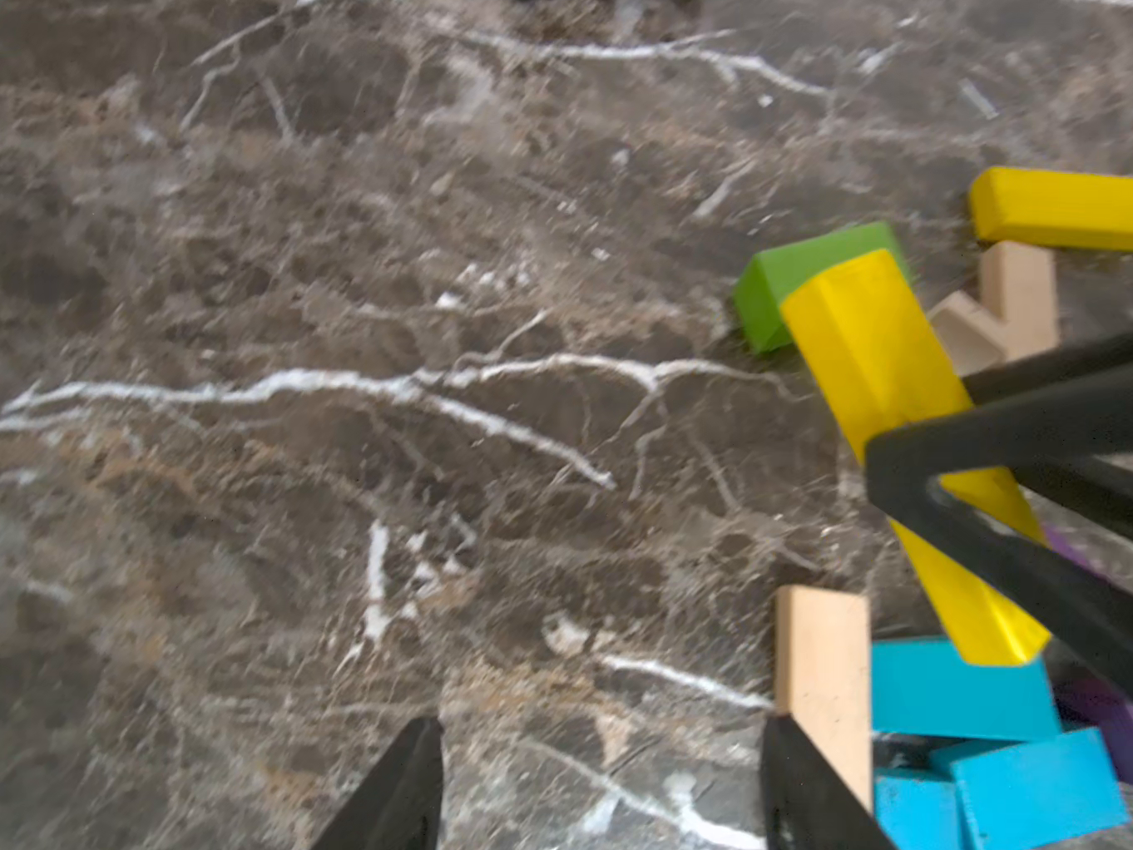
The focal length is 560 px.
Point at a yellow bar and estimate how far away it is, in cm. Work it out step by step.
Position in the image: (1031, 206)
Endpoints: (1071, 246), (1076, 174)
Size in the image = sqrt((1076 - 1071)**2 + (246 - 174)**2) = 72 px
Real size ~ 3.3 cm
Depth = focal length * real size / size in the image = 560 * 3.3 / 72 = 25.7 cm
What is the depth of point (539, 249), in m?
0.246
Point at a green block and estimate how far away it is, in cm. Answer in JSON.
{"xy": [781, 269], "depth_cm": 22.0}
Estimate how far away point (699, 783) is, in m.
0.196
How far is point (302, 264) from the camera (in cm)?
23.3
